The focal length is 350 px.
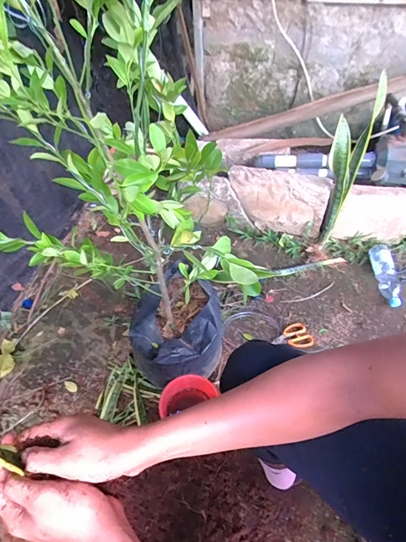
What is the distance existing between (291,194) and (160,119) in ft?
2.695

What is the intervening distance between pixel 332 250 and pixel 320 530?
0.890 meters

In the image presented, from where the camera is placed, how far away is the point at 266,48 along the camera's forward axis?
162.3 centimetres

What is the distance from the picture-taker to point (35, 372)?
1043mm

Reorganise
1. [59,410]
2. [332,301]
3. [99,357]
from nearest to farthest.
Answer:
[59,410] < [99,357] < [332,301]

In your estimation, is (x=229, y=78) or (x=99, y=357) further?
(x=229, y=78)

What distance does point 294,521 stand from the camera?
77.1 centimetres

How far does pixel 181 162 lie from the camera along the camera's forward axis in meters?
0.428

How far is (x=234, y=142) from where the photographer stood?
60.49 inches

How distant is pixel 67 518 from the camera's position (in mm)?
321

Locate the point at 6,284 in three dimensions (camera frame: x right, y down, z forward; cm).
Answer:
(-67.3, 4.8, 124.9)

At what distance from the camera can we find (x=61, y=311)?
3.915 feet

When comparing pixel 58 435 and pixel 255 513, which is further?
pixel 255 513

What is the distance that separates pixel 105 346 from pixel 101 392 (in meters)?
0.140

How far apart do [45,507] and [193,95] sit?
1.589m

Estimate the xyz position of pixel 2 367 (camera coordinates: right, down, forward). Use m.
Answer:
(-0.593, 0.288, 1.063)

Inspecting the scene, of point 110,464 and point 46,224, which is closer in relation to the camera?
point 110,464

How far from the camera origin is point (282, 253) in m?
1.355

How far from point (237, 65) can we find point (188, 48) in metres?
0.296

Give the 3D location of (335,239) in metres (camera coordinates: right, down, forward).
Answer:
(0.502, -0.117, 1.320)

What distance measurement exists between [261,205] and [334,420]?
3.429 ft

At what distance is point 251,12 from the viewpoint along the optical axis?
1.563 m

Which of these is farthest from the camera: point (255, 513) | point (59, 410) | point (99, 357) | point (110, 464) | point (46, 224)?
point (46, 224)
